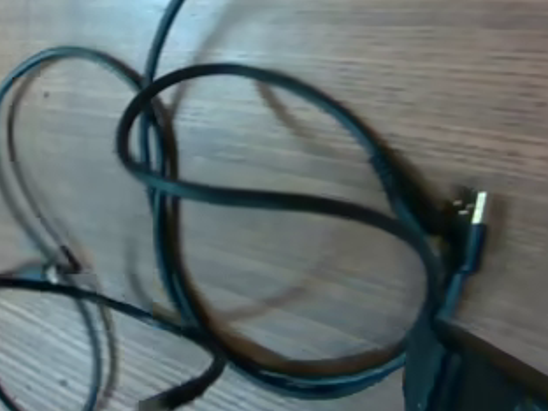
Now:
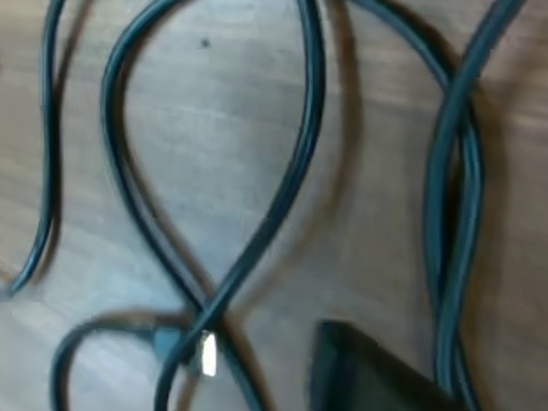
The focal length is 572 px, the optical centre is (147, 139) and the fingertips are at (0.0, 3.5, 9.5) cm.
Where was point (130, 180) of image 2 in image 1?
[17, 181]
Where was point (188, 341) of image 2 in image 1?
[45, 272]
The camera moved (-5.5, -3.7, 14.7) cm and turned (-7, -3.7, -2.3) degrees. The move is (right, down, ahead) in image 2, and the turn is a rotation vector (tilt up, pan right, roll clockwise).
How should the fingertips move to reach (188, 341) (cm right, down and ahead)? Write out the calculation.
Match in image 1: (45, 272)
Lens distortion: small
With the camera's turn undone = (45, 272) rotated by (7, 3.7, 2.3) degrees = (81, 196)
Shift in y = 196 − 341 = -145 px
Pixels from centre = 196 − 139 = 57 px
Depth = (focal length × move down − pixels from centre × move ahead) ÷ shift = (572 × (-3.7) − 57 × 14.7) ÷ (-145) = (-2116.4 − 837.9) ÷ (-145) = -2954.3 ÷ (-145) = 20.4 cm
Right of the camera = (x − centre x) × depth ÷ focal length = (188 − 147) × 20.4 ÷ 572 = 1.5 cm
Down from the camera = (y − centre y) × depth ÷ focal length = (341 − 139) × 20.4 ÷ 572 = 7.2 cm
Offset = (right, down, depth) − fingertips = (1.5, 7.2, 20.4) − (0.0, 3.5, 9.5) = (1.5, 3.7, 10.9) cm
Between the fingers? no
